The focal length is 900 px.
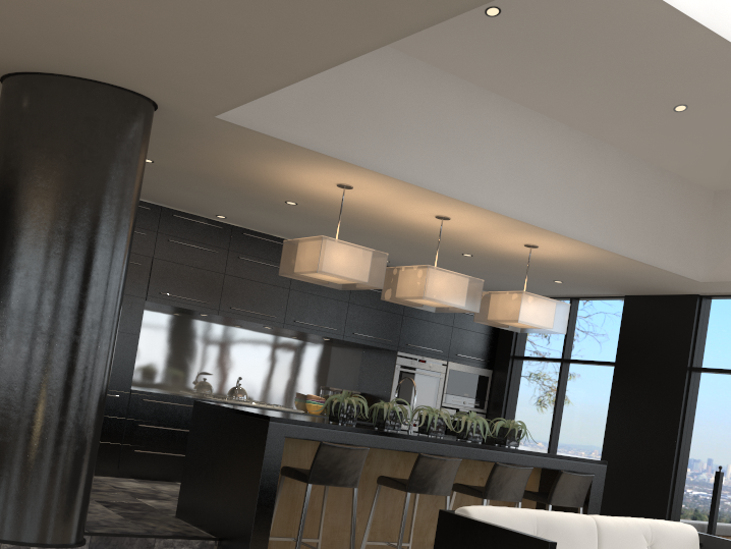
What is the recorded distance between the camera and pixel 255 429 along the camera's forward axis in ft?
18.4

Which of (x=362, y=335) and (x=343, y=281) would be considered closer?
(x=343, y=281)

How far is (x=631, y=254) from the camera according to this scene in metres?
7.35

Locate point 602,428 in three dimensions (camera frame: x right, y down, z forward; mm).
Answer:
(2462, 1592, 9159)

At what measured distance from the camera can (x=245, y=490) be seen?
18.2 feet

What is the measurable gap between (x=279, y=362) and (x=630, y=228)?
4159mm

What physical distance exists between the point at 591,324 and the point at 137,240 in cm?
475

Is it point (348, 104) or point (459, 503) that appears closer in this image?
point (348, 104)

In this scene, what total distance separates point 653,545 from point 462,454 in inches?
60.4

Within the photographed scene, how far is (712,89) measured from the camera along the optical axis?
21.3 ft

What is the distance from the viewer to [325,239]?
6.08 m

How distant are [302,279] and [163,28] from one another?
272 cm

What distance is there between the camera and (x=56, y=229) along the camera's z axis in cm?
495

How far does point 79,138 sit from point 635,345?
5.95 meters

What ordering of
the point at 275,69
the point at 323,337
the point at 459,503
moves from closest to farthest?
the point at 275,69, the point at 459,503, the point at 323,337

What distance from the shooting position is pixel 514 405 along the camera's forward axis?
33.8ft

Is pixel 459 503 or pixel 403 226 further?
pixel 403 226

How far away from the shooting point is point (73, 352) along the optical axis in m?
4.89

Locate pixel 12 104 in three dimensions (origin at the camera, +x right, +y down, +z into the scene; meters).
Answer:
(-1.93, -0.92, 5.14)

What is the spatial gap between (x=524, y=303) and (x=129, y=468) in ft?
12.7

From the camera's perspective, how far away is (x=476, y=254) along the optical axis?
8263mm

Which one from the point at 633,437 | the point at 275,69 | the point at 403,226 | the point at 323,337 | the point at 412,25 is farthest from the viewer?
the point at 323,337

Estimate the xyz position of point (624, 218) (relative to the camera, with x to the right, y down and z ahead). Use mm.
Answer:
(2098, -449, 7309)
